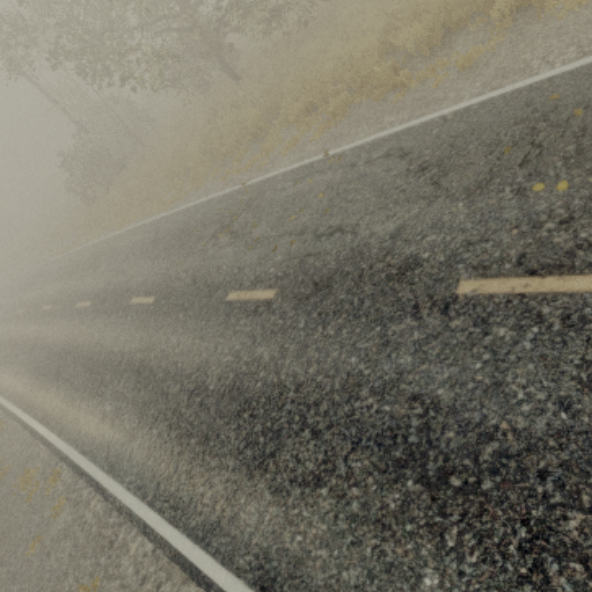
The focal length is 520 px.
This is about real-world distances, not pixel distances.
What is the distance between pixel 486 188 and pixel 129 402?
7247 mm

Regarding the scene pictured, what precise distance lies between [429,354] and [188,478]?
12.4 feet

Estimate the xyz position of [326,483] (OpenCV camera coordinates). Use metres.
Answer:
(0.31, 1.88, 5.15)

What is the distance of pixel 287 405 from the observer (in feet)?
20.7

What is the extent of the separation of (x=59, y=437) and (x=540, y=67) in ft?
37.4

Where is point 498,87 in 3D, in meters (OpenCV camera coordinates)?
(3.07, -3.15, 7.84)

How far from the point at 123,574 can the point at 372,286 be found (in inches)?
201

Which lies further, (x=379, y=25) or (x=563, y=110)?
(x=379, y=25)

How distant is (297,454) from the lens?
18.7ft

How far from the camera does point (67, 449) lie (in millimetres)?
10722

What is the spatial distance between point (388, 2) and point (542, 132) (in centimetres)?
979

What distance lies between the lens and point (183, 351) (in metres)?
9.39

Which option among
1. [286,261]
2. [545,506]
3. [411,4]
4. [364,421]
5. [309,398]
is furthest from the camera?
[411,4]

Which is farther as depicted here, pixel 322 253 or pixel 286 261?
pixel 286 261

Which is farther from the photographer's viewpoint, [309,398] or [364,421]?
[309,398]

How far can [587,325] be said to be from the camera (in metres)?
4.13

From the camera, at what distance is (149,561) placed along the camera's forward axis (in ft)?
22.2

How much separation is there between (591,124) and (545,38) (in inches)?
121

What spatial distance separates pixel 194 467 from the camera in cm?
701

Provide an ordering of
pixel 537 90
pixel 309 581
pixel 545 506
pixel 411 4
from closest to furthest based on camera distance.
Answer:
pixel 545 506 < pixel 309 581 < pixel 537 90 < pixel 411 4

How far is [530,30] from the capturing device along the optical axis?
8299 mm

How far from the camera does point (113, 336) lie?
1274 centimetres
